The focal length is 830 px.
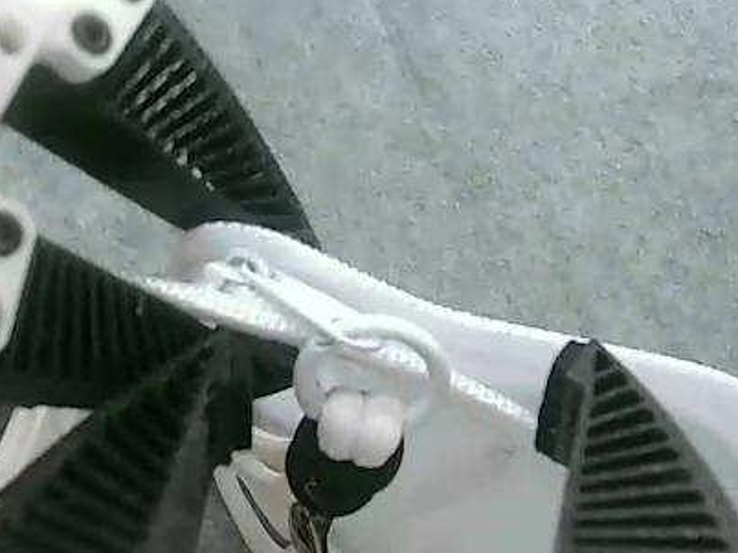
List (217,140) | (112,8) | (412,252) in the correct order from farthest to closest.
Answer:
1. (412,252)
2. (217,140)
3. (112,8)

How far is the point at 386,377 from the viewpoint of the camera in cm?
14.7

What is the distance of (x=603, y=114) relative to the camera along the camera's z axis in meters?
0.448

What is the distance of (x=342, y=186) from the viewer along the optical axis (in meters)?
0.390

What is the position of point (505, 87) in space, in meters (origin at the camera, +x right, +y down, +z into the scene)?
(0.071, -0.099, 0.441)

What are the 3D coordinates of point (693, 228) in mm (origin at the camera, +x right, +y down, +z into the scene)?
(160, -24, 429)

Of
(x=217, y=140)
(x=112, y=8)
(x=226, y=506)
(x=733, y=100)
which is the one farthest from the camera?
(x=733, y=100)

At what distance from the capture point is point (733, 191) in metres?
0.447

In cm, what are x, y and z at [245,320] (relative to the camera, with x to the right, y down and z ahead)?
(-2.1, 0.8, 14.2)

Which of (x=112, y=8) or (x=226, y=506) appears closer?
(x=112, y=8)

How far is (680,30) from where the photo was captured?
19.29 inches

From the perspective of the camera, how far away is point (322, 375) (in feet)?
0.478

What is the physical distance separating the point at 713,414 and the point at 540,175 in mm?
291

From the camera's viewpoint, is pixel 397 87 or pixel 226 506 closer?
pixel 226 506

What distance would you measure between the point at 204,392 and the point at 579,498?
0.053 metres

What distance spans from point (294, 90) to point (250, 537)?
21.2 centimetres

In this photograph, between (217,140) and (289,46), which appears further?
(289,46)

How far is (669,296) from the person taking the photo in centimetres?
40.9

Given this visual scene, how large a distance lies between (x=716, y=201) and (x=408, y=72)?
0.557 ft

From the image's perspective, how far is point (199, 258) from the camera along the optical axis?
0.152 m

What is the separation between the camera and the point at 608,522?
0.091 metres

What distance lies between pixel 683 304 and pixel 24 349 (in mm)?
353

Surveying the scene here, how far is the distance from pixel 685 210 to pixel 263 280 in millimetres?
339
